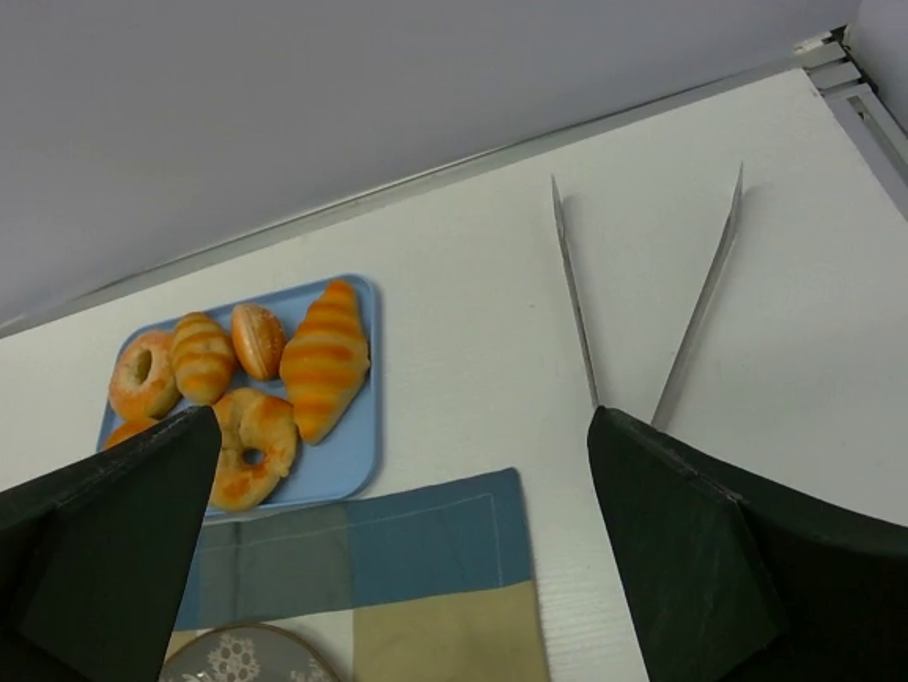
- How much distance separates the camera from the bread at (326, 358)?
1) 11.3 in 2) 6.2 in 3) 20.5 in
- 3
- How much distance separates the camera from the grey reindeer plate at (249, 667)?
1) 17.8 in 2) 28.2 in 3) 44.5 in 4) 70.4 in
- 1
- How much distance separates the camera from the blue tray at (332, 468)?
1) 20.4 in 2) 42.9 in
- 1
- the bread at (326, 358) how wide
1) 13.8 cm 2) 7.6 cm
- 2
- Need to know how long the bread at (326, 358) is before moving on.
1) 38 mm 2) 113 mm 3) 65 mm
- 2
